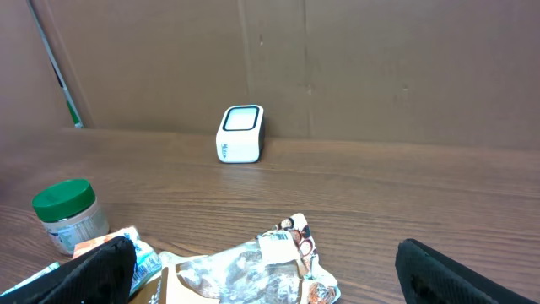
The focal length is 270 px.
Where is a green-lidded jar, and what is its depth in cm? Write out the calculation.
Pixel: (70, 214)
Endpoints: (55, 185), (87, 239)
Span in pixels = √((87 − 55)² + (239 − 185)²) = 63 px
True span ≈ 8.8 cm
Depth = focal length × true span ÷ span in pixels = 270 × 8.8 ÷ 63 = 37.7 cm
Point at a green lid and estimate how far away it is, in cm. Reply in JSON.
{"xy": [68, 197], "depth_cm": 34.8}
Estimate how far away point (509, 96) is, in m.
0.47
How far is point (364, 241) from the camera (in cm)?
33.9
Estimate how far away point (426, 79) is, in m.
0.51
